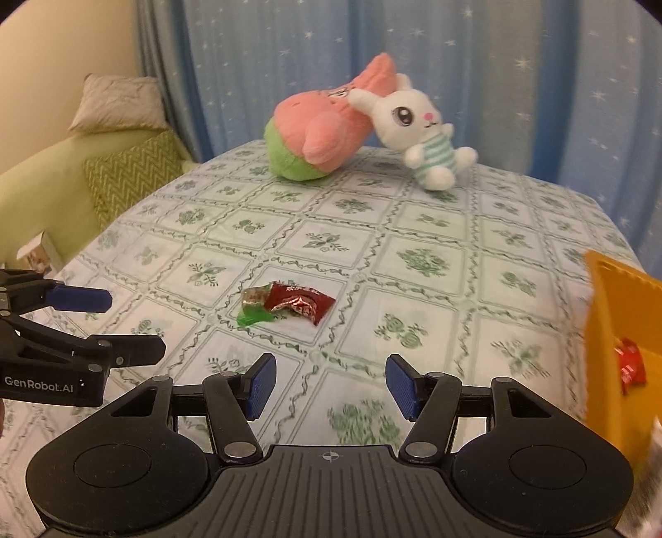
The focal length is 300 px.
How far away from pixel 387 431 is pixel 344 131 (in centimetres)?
35.3

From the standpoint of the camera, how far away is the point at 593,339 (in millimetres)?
173

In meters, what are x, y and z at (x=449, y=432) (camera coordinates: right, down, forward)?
(0.028, 0.034, 0.063)

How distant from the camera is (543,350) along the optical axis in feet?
0.666

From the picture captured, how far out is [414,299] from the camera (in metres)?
0.254

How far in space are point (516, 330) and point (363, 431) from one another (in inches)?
5.90

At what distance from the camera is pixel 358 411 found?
7.27 inches

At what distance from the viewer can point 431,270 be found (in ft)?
0.918

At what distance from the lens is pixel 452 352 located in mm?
212

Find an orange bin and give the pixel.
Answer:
(608, 331)

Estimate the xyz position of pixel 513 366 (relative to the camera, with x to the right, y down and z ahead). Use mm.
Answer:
(137, 59, 197)

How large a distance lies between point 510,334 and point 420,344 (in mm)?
79

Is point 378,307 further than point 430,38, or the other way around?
point 430,38

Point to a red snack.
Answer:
(630, 366)

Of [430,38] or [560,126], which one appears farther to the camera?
[430,38]

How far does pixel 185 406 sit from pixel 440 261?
26.4 centimetres

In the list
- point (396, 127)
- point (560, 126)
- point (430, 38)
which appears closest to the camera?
point (396, 127)

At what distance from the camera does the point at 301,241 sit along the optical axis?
0.324 meters

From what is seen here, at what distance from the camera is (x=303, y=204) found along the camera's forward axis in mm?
390
